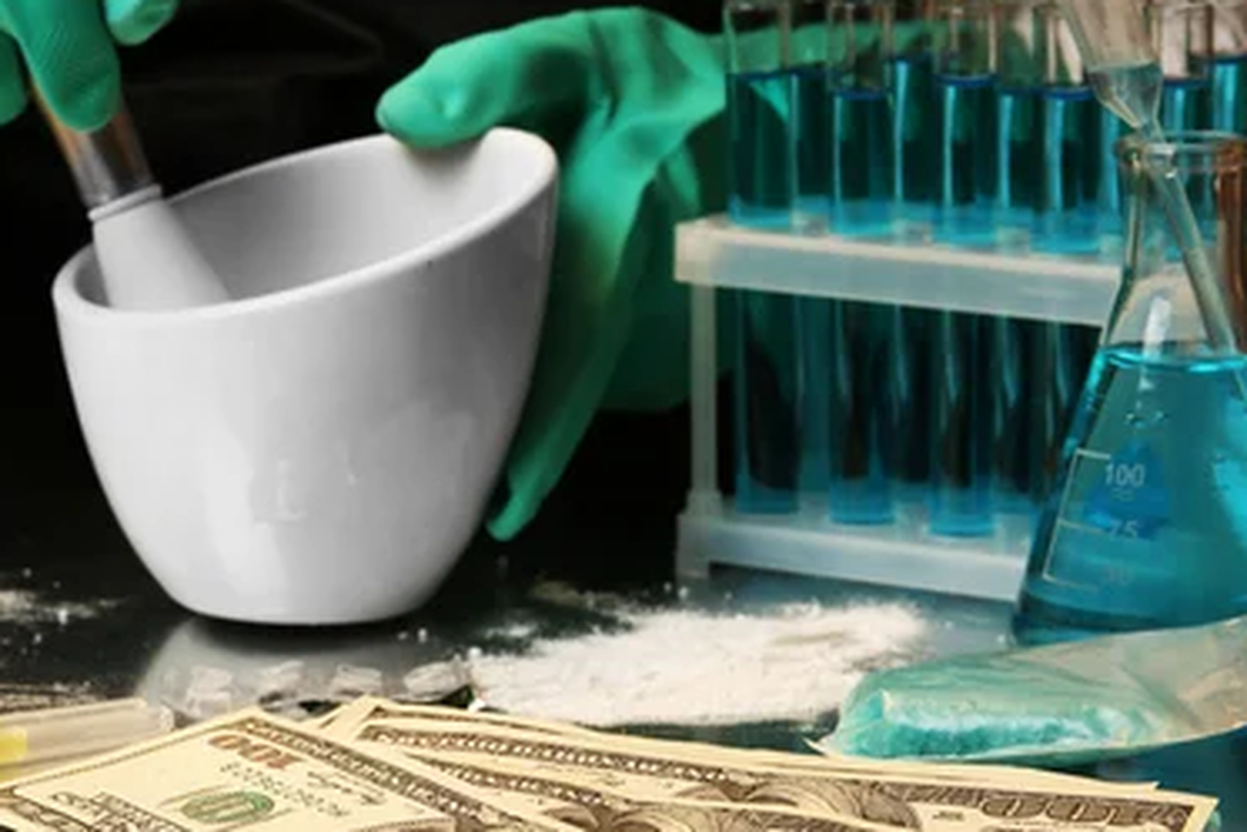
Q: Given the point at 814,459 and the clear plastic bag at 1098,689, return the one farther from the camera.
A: the point at 814,459
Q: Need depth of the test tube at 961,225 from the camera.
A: about 32.5 inches
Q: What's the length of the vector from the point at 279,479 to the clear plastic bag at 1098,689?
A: about 6.6 inches
